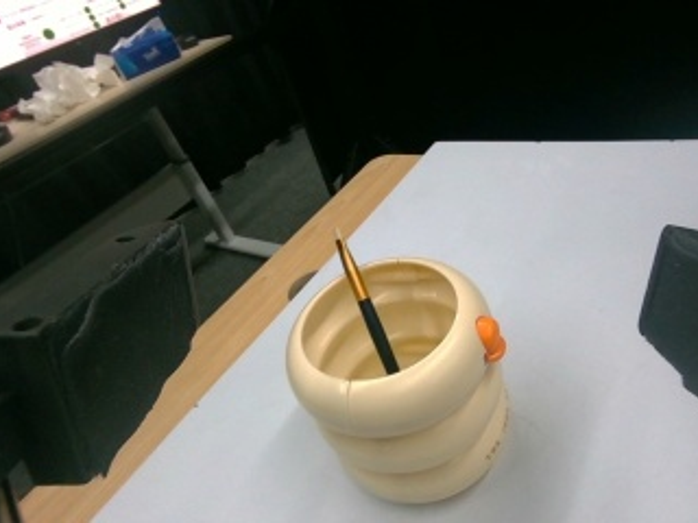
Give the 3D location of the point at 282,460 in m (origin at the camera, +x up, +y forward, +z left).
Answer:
(-0.126, 0.301, 0.041)

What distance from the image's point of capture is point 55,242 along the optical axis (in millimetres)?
1508

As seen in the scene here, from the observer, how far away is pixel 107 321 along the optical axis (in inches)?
2.76

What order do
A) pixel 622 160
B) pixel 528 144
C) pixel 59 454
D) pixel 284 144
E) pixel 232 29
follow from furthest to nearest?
pixel 284 144, pixel 232 29, pixel 528 144, pixel 622 160, pixel 59 454

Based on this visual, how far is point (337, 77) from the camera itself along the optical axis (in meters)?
1.358

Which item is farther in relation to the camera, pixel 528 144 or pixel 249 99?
pixel 249 99

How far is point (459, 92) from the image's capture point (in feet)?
3.780

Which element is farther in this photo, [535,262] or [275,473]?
[535,262]

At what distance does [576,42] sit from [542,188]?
1.967 ft

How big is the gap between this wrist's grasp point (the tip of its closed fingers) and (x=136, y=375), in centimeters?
6.4

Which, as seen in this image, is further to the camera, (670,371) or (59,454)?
(670,371)

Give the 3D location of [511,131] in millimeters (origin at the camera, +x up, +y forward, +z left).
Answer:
(307, 1090, -385)

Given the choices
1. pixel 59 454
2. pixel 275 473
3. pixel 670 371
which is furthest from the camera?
pixel 275 473

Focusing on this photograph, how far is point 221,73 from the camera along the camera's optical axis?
90.80 inches

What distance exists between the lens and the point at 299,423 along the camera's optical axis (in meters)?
0.319

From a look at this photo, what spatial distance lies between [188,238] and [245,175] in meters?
0.538

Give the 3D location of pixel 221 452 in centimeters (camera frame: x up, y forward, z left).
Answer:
(-12.8, 32.3, 8.5)

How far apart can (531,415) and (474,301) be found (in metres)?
0.097

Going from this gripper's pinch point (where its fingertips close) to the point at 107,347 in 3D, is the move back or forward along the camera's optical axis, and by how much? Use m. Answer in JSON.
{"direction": "back", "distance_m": 0.041}

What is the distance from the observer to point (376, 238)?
46.1cm

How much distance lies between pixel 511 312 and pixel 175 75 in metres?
1.028

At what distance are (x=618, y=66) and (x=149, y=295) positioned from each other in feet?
3.209

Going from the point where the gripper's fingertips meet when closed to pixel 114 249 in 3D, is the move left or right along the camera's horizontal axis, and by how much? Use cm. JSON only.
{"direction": "left", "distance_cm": 5.8}

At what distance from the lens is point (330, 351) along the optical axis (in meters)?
0.263

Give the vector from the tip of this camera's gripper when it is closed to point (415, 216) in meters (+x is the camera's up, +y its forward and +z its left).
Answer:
(0.051, 0.357, -0.048)

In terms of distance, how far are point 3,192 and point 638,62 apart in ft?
3.813

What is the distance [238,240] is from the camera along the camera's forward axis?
1857 mm
